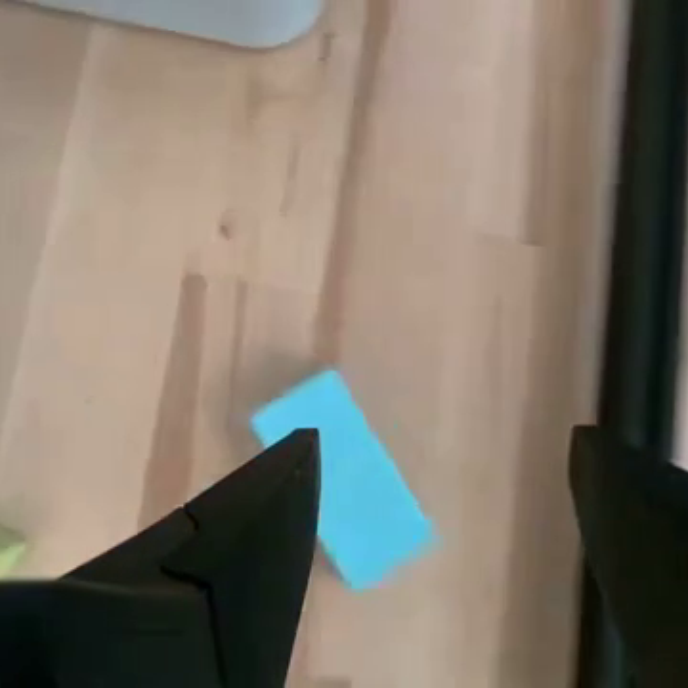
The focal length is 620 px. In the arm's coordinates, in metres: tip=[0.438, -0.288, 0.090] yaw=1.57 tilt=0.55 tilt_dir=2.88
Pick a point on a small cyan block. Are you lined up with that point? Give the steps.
Small cyan block: pixel (343, 484)
Spot straight below the gripper: (387, 450)
Error right in the picture ≈ -0.013 m
Error up in the picture ≈ -0.010 m
Picture right, in the arm's axes = (cos(yaw), sin(yaw)) = (cos(1.57), sin(1.57)) = (0.001, 1.000)
Picture up, in the arm's axes = (-sin(yaw), cos(yaw)) = (-1.000, 0.001)
Move = error right × picture right + error up × picture up = -0.013 × (0.001, 1.000) + (-0.010) × (-1.000, 0.001) = (0.010, -0.013) m
New position = tip + move = (0.438, -0.288) + (0.010, -0.013) = (0.448, -0.301) m
Distance to move = √(0.010² + (-0.013)²) = 0.016 m
Lined up (within 0.02 m)? 0.016 < 0.02, so yes
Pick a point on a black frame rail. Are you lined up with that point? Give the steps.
Black frame rail: pixel (654, 228)
Spot straight below the gripper: (387, 450)
Error right in the picture ≈ 0.091 m
Error up in the picture ≈ 0.075 m
Picture right, in the arm's axes = (cos(yaw), sin(yaw)) = (cos(1.57), sin(1.57)) = (0.001, 1.000)
Picture up, in the arm's axes = (-sin(yaw), cos(yaw)) = (-1.000, 0.001)
Move = error right × picture right + error up × picture up = 0.091 × (0.001, 1.000) + 0.075 × (-1.000, 0.001) = (-0.075, 0.091) m
New position = tip + move = (0.438, -0.288) + (-0.075, 0.091) = (0.363, -0.197) m
Distance to move = √((-0.075)² + 0.091²) = 0.118 m
Lined up (within 0.02 m)? 0.118 ≥ 0.02, so no
